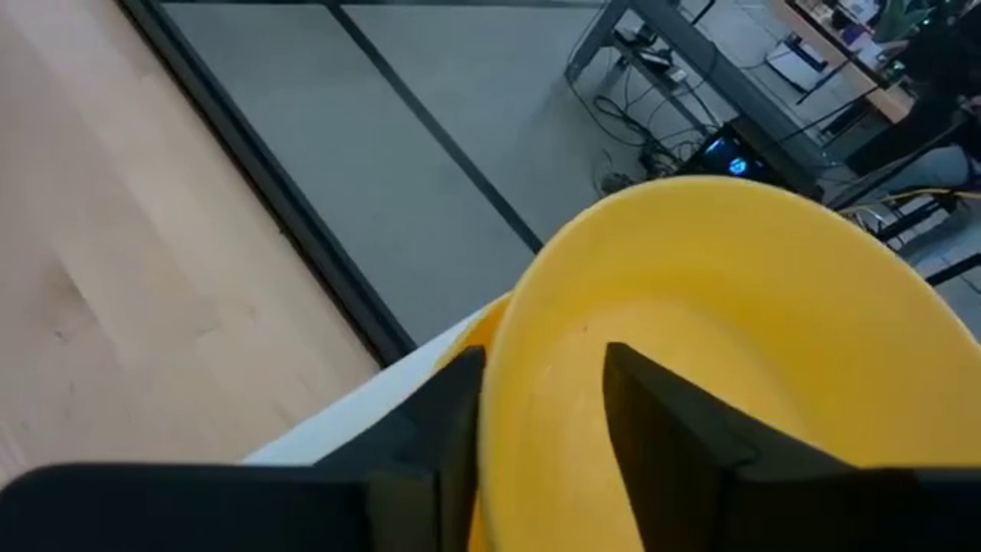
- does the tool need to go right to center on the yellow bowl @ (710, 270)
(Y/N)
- Y
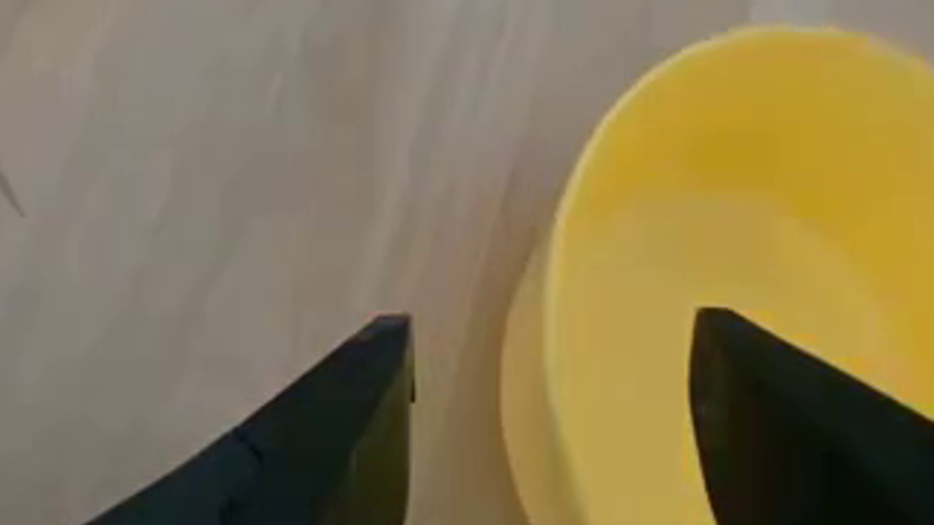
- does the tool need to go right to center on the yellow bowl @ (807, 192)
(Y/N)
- Y
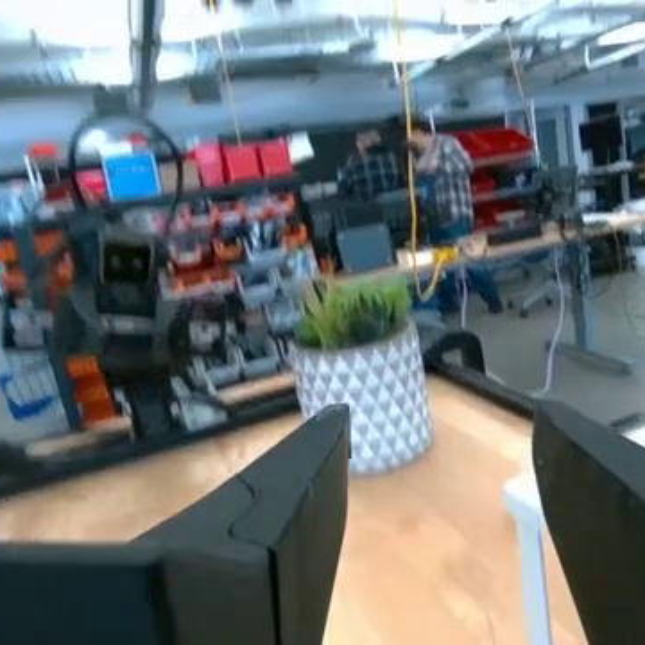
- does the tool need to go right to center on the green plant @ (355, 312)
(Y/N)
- N
